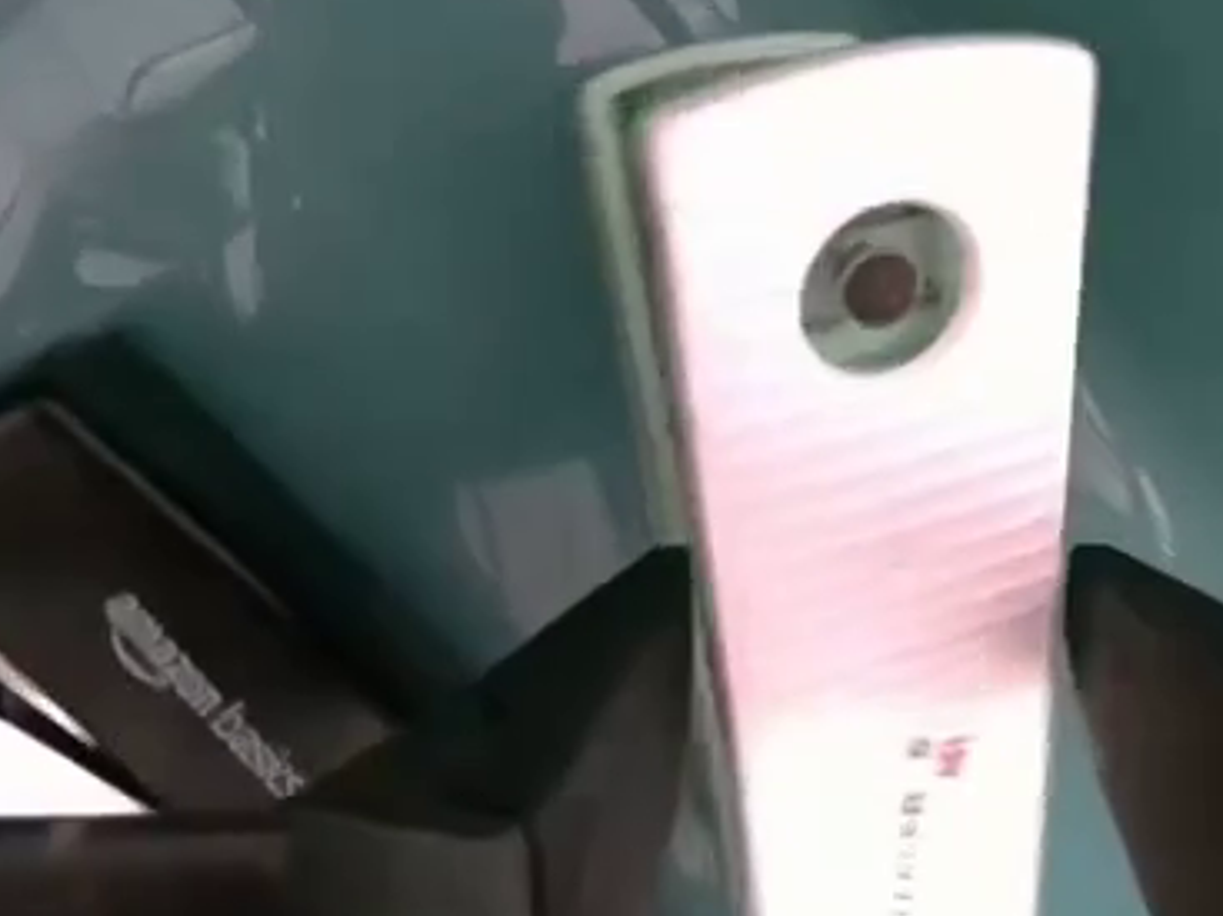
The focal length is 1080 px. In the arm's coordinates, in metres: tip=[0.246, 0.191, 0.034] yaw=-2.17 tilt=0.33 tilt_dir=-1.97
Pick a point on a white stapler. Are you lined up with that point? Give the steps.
White stapler: pixel (868, 418)
Where the gripper would land: (874, 581)
Gap right in the image ≈ -0.007 m
Gap up in the image ≈ 0.022 m
Image right, in the arm's axes = (cos(yaw), sin(yaw)) = (cos(-2.17), sin(-2.17)) = (-0.564, -0.826)
Image up, in the arm's axes = (-sin(yaw), cos(yaw)) = (0.826, -0.564)
Move = gap right * image right + gap up * image up = -0.007 * (-0.564, -0.826) + 0.022 * (0.826, -0.564) = (0.022, -0.007) m
New position = tip + move = (0.246, 0.191) + (0.022, -0.007) = (0.268, 0.184) m
Distance to move = sqrt(0.022^2 + (-0.007)^2) = 0.023 m
Lined up (within 0.02 m)? 0.023 >= 0.02, so no
